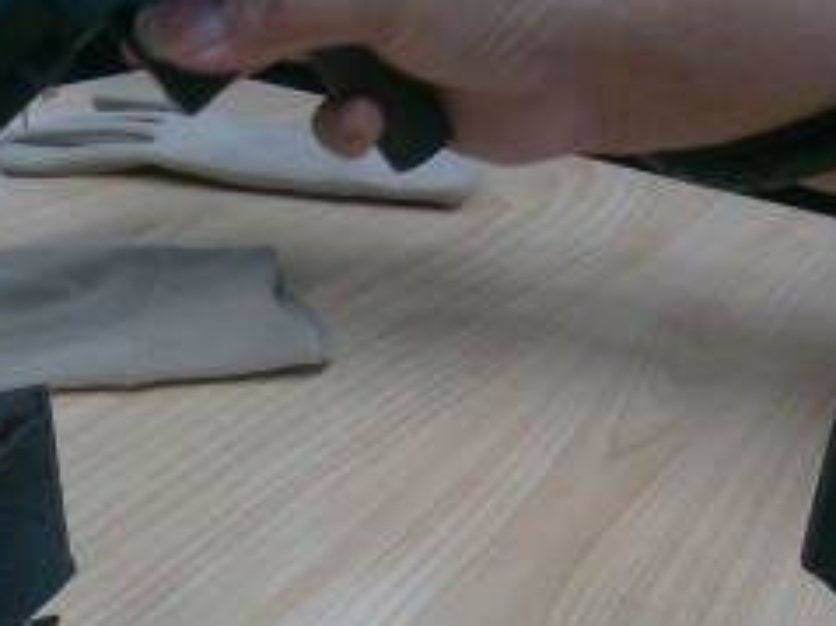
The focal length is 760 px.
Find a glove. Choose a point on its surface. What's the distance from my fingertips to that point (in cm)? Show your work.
Where the fingertips would meet: pixel (428, 442), depth ~ 11.4 cm
Glove: pixel (211, 145), depth ~ 37.8 cm
Ahead = object depth - fingertip depth = 37.8 - 11.4 = 26.4 cm
Right of the fingertips ~ -8.6 cm
Down from the fingertips ~ -13.1 cm
Total distance = sqrt(ahead**2 + right**2 + down**2) = sqrt(26.4**2 + (-8.6)**2 + (-13.1)**2) = 30.7 cm
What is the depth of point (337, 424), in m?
0.218
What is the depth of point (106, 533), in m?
0.180
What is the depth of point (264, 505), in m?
0.190
